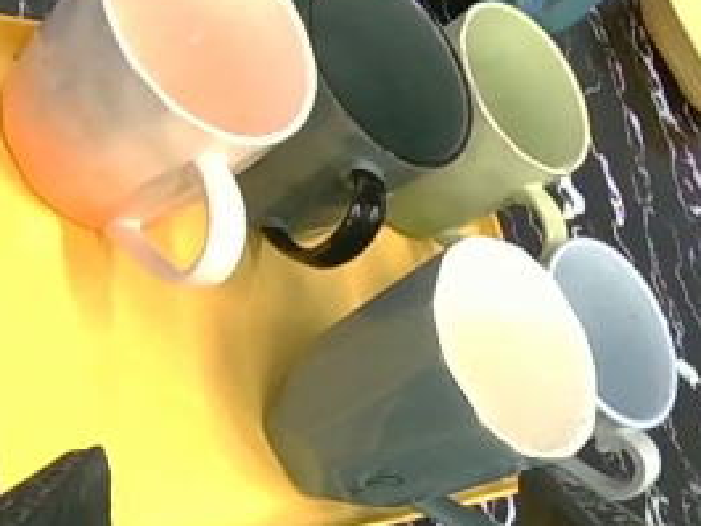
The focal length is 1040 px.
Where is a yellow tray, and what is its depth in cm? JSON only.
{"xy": [128, 363], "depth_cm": 38.7}
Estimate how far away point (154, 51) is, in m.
0.39
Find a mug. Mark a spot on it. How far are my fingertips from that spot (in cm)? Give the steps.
Where the fingertips would meet: pixel (321, 487), depth ≈ 14.9 cm
Mug: pixel (93, 107), depth ≈ 33.9 cm
Ahead = object depth − fingertip depth = 33.9 − 14.9 = 19.0 cm
Right of the fingertips ≈ -7.7 cm
Down from the fingertips ≈ -10.0 cm
Straight-line distance = √(ahead² + right² + down²) = √(19.0² + (-7.7)² + (-10.0)²) = 22.8 cm
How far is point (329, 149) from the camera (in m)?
0.39
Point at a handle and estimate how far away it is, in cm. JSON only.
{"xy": [228, 218], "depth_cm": 33.8}
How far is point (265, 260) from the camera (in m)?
0.45
